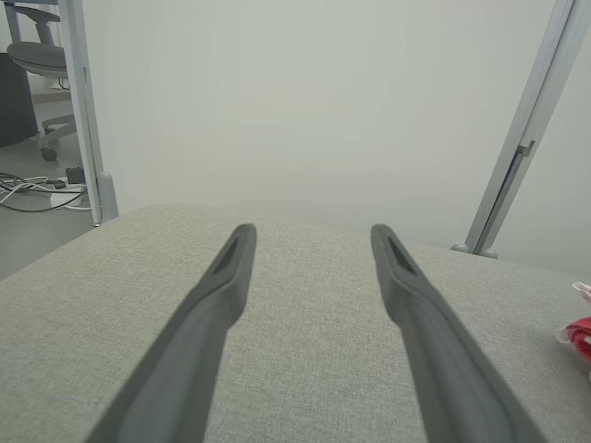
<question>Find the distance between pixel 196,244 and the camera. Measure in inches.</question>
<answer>15.2 inches.</answer>
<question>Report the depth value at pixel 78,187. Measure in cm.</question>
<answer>138.0 centimeters.</answer>
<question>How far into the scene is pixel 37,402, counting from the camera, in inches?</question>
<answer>8.0 inches.</answer>
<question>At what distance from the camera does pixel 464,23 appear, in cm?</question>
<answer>52.2 centimeters.</answer>
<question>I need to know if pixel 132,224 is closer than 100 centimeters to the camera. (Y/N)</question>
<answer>Y.</answer>
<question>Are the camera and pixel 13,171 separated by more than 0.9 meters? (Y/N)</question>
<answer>Y.</answer>
